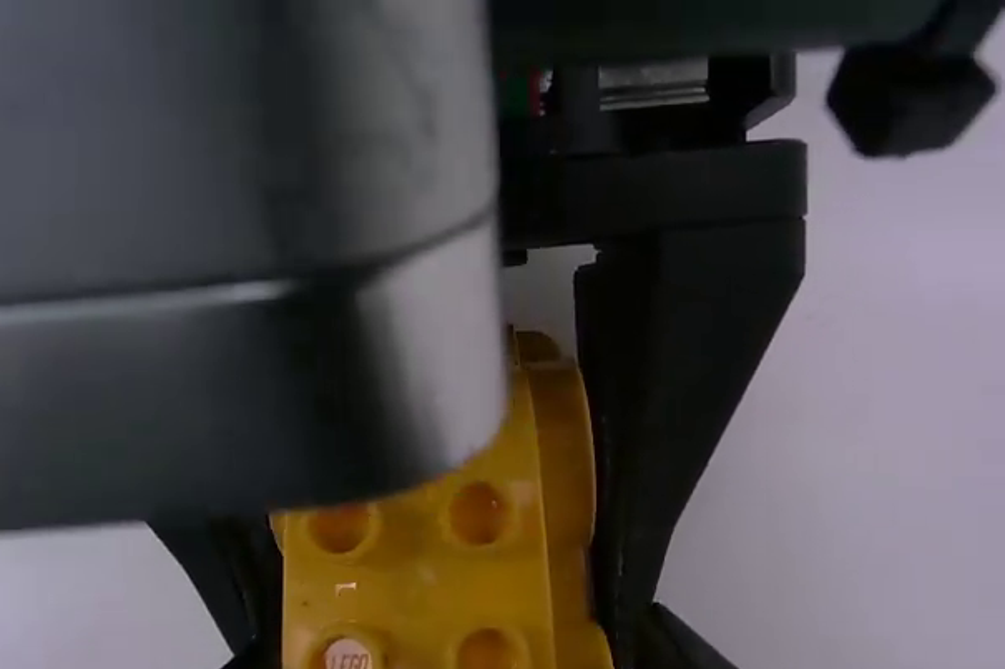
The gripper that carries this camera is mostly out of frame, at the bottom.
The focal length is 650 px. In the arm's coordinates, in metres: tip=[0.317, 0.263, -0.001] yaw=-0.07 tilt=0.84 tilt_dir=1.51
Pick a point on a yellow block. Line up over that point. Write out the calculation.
Yellow block: at (416, 580)
Where the gripper would land: (480, 643)
Offset right in the picture ≈ -0.008 m
Offset up in the picture ≈ 0.007 m
Picture right, in the arm's axes = (cos(yaw), sin(yaw)) = (cos(-0.07), sin(-0.07)) = (0.998, -0.070)
Picture up, in the arm's axes = (-sin(yaw), cos(yaw)) = (0.070, 0.998)
Move = offset right × picture right + offset up × picture up = -0.008 × (0.998, -0.070) + 0.007 × (0.070, 0.998) = (-0.007, 0.008) m
New position = tip + move = (0.317, 0.263) + (-0.007, 0.008) = (0.310, 0.271) m
Distance to move = √((-0.007)² + 0.008²) = 0.011 m
Lined up to begin with (within 0.02 m)? 0.011 < 0.02, so yes
